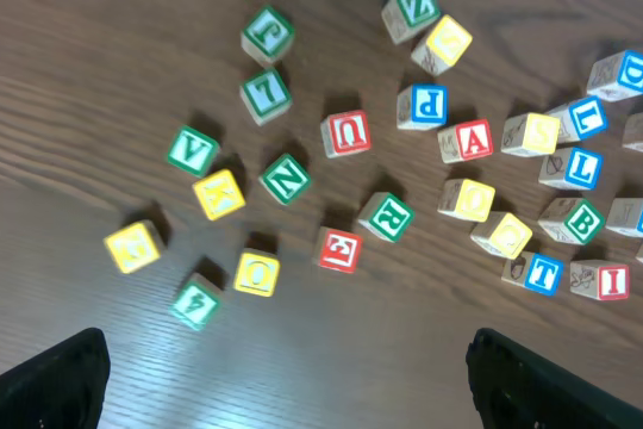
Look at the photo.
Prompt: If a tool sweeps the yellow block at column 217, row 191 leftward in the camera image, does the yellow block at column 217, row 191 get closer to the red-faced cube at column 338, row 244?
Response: no

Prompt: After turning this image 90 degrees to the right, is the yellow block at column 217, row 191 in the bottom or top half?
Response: top

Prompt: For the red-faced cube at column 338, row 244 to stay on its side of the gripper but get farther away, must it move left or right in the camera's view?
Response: right

